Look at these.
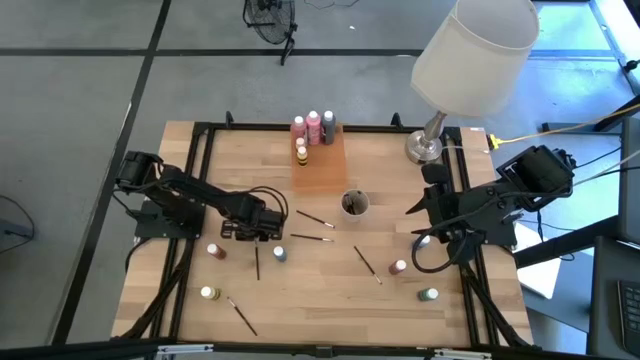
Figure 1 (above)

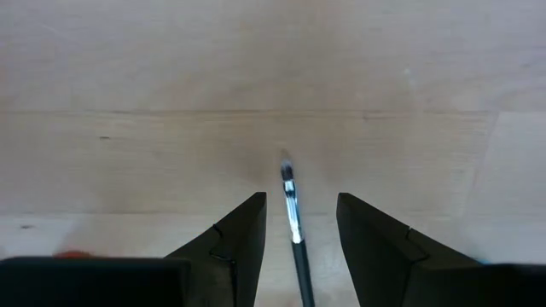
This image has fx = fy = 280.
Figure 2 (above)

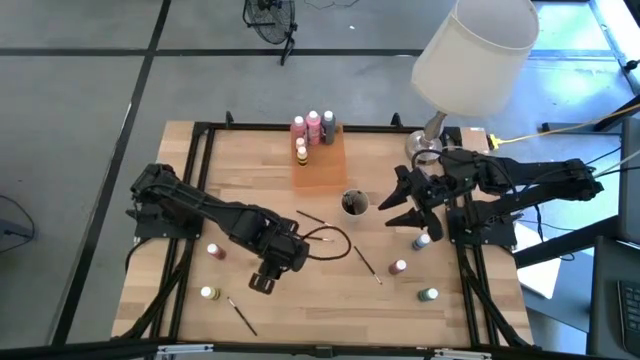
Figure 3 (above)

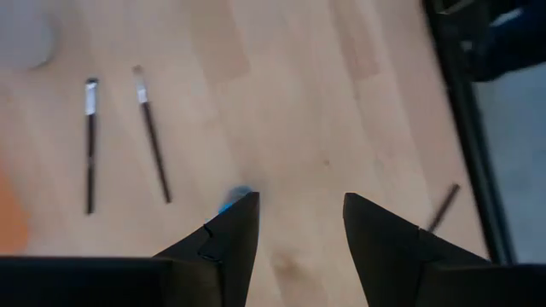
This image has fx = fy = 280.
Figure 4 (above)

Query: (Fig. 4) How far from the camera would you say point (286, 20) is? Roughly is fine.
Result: Approx. 277 mm
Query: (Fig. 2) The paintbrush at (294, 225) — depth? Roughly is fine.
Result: Approx. 122 mm
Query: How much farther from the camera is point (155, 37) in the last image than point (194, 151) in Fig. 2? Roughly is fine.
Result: 164 mm
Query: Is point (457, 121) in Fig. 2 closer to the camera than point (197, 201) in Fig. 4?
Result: Yes
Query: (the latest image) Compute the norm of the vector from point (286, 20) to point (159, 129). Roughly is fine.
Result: Approx. 169 mm
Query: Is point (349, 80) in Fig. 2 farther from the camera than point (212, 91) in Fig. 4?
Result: No
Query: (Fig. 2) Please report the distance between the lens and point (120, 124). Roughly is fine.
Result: Approx. 106 mm
